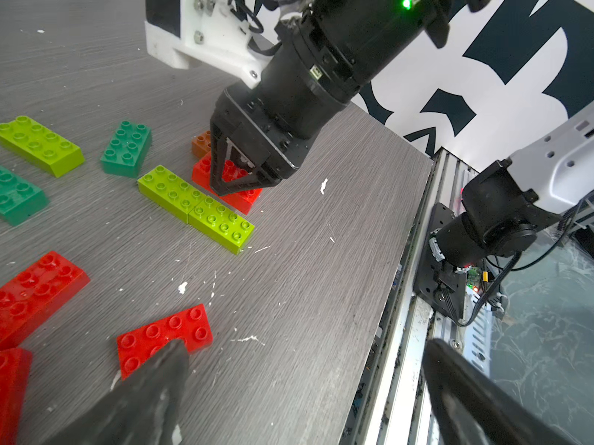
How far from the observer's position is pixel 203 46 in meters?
0.169

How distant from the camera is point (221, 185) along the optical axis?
0.236 meters

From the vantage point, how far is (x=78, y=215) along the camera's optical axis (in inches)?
9.64

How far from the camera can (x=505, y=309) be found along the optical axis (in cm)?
38.2

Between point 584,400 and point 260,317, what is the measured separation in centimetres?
45.8

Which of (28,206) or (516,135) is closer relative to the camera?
(28,206)

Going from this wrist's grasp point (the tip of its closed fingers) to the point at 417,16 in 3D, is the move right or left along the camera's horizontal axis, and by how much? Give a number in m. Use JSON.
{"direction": "right", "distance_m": 0.064}

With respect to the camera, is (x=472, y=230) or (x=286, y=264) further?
(x=472, y=230)

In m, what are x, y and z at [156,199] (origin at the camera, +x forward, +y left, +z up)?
(0.273, 0.153, 0.024)

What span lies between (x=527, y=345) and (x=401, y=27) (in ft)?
1.453

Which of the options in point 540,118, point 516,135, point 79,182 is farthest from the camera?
point 516,135

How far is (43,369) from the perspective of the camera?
0.184 meters

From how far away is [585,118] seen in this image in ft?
0.734

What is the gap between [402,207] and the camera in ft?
1.423

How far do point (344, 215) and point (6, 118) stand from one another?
41.2 cm

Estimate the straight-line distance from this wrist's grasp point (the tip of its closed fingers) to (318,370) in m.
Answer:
0.176

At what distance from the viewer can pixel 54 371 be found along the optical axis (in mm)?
185

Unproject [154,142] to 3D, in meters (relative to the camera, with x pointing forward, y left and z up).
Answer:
(0.324, 0.185, 0.098)

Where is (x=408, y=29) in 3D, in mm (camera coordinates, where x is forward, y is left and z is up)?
(136, -63, 102)

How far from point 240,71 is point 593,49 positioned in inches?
24.90

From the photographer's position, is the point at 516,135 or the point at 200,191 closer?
the point at 200,191

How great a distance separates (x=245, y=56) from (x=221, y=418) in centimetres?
25.7

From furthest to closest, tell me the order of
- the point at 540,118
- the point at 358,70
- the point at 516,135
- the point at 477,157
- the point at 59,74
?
the point at 477,157
the point at 516,135
the point at 540,118
the point at 59,74
the point at 358,70

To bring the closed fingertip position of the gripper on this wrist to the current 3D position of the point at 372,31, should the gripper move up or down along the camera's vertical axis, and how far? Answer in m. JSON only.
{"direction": "up", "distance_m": 0.147}

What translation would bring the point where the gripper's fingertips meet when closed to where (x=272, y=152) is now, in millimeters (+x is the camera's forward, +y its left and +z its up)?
(71, 18, 92)

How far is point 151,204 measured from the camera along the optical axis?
0.908 feet

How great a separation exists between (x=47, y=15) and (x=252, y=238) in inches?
18.40
